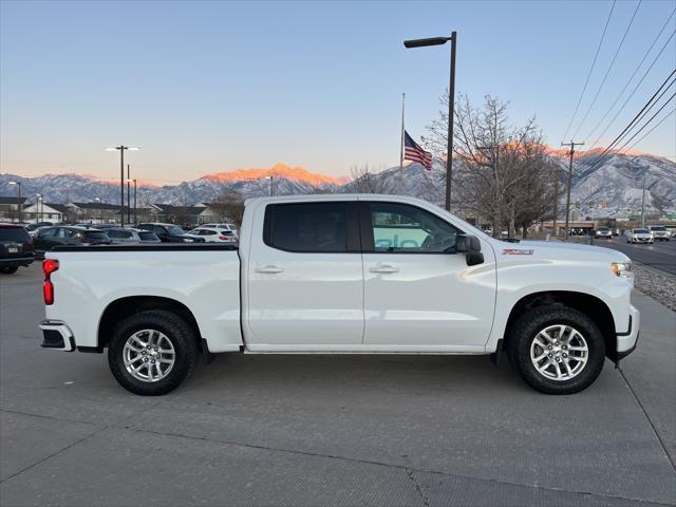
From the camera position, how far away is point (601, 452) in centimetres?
377

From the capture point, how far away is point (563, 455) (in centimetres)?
372

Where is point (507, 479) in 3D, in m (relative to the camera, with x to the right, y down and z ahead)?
(1.10, 1.47, 3.38)

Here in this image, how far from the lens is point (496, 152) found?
17406 millimetres

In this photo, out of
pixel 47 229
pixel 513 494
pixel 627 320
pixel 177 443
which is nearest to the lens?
pixel 513 494

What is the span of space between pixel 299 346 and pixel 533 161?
20.4 m

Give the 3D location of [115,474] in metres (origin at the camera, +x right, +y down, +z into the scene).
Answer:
(-1.49, 1.48, 3.47)

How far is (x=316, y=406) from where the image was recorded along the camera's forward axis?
15.5 ft

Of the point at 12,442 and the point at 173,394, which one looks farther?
the point at 173,394

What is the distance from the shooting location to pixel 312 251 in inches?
193

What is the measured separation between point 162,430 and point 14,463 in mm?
1017

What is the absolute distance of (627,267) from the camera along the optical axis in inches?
194

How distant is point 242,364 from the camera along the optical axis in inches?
240

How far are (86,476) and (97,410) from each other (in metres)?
1.33

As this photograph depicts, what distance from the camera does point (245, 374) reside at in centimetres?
573

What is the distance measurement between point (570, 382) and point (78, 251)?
4.83m

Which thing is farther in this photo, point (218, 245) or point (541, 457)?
point (218, 245)

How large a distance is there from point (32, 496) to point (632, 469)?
3886 millimetres

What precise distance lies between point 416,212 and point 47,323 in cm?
371

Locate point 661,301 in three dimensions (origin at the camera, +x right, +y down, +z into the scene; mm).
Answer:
(7007, 1040, 11258)

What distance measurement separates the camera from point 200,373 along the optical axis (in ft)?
19.0

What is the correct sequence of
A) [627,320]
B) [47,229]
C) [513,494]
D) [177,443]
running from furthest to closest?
[47,229] > [627,320] > [177,443] > [513,494]

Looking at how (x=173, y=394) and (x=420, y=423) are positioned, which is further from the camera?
(x=173, y=394)
